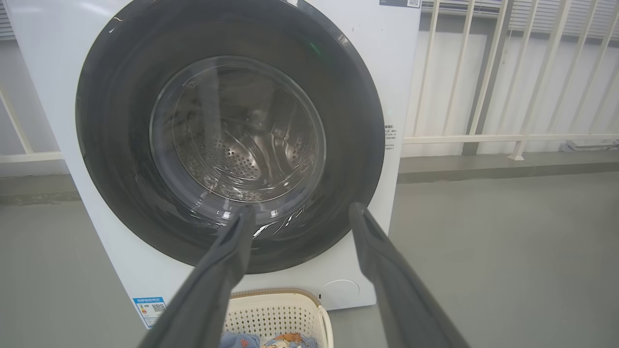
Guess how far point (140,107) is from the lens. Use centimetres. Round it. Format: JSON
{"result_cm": 34}
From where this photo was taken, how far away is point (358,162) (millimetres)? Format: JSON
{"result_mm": 391}
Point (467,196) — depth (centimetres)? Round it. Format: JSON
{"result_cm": 113}
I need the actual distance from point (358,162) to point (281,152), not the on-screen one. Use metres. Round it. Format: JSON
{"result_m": 0.14}
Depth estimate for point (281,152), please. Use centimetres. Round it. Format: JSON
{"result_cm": 45}
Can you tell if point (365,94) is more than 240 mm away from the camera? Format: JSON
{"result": true}
